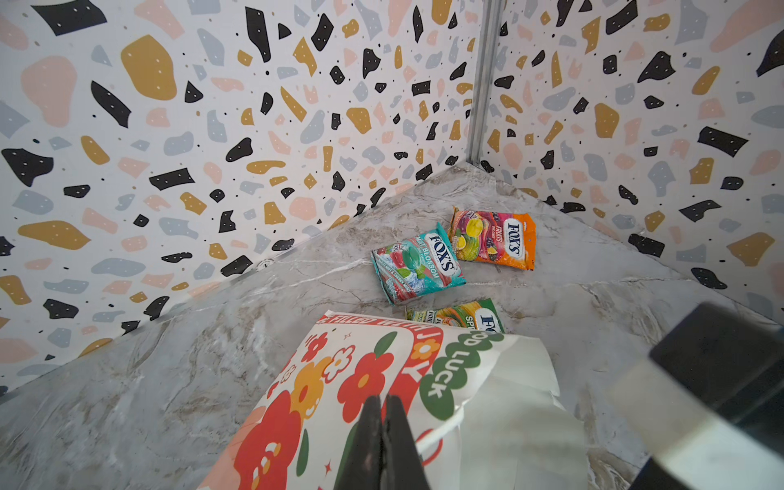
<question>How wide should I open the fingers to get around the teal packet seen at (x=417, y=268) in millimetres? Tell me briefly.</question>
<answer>Close to 142 millimeters.</answer>
